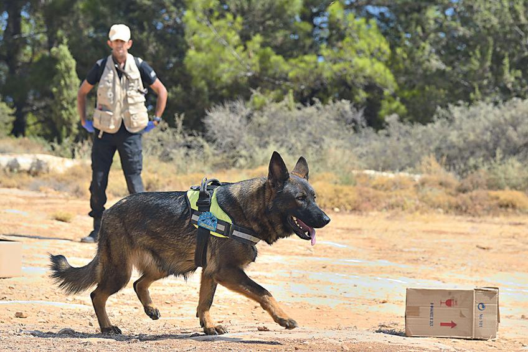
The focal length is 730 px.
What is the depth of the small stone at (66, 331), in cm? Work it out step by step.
Edges: (58, 331), (75, 332)
Physical size ≈ 12.6 cm
Size in pixels = √((75 − 58)² + (332 − 331)²) = 17 px
Depth = focal length × physical size ÷ size in pixels = 730 × 12.6 ÷ 17 = 541.1 cm
